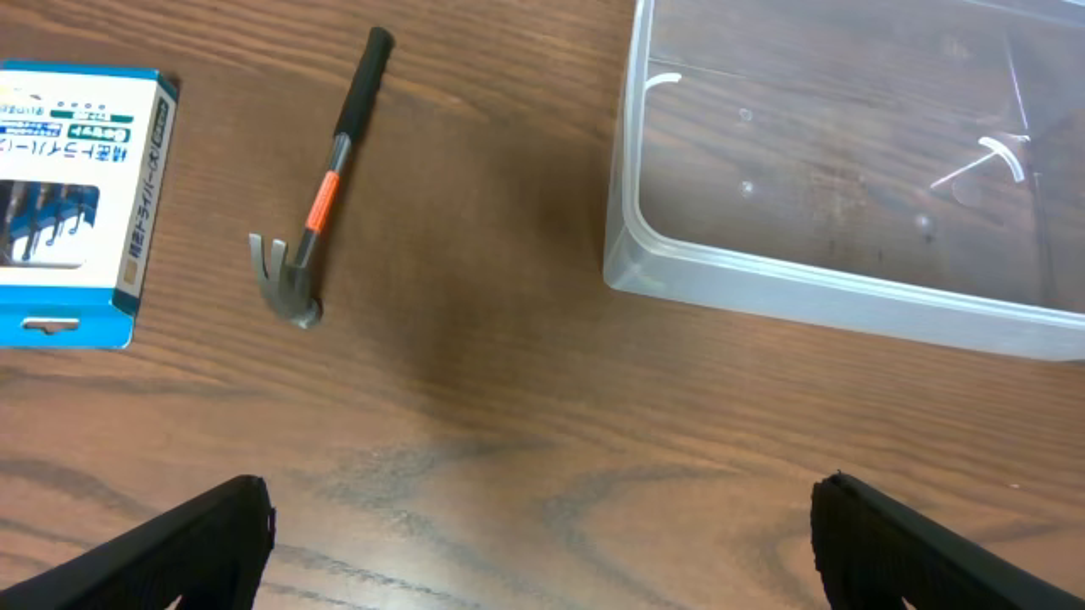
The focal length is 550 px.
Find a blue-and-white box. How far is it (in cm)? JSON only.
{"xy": [85, 112], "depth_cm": 28.3}
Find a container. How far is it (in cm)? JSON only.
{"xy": [850, 171], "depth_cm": 35.7}
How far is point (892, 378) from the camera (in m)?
0.32
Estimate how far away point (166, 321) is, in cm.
28.3
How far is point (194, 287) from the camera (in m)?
0.29
